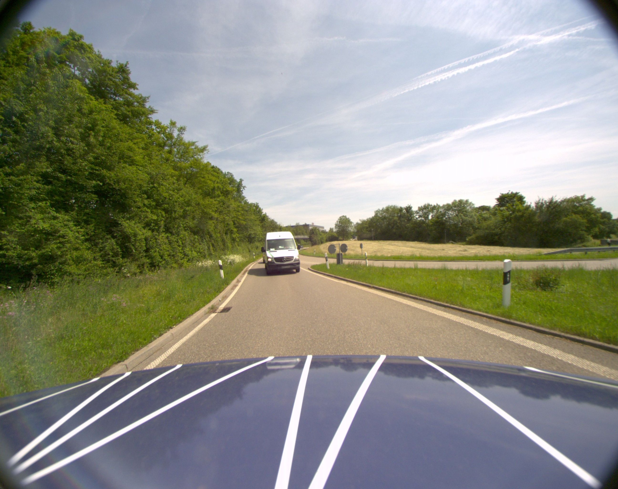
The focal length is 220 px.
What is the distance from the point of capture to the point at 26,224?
7577 mm

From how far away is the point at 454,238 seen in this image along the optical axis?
1878 inches

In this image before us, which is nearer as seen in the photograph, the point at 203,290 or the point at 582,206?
the point at 203,290

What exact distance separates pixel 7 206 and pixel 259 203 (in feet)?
205

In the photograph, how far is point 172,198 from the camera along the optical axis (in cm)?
1573

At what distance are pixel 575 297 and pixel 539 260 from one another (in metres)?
14.6

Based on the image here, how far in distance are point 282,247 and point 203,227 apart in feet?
41.5

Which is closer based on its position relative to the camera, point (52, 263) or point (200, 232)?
point (52, 263)

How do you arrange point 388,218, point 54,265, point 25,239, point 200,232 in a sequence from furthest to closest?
1. point 388,218
2. point 200,232
3. point 54,265
4. point 25,239

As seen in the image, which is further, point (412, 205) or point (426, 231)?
point (412, 205)

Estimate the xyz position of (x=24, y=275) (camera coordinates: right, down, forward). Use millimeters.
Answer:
(-10656, 1047, 8090)

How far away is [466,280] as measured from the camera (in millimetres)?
8847

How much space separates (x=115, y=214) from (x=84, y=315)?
407 inches

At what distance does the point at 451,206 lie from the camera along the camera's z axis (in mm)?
49530

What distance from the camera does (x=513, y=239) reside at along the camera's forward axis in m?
36.0

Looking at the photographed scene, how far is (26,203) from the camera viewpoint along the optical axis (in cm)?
858

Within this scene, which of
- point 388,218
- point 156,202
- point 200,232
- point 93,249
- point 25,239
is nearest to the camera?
point 25,239

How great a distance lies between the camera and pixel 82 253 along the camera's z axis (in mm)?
9450

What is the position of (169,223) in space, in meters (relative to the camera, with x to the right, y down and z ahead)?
(-10.47, -1.77, 16.20)

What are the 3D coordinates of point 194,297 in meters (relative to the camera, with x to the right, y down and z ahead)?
(-3.49, 1.52, 6.55)

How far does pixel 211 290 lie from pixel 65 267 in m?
6.95

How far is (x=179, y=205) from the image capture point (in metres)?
17.4

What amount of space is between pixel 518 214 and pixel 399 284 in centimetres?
4109
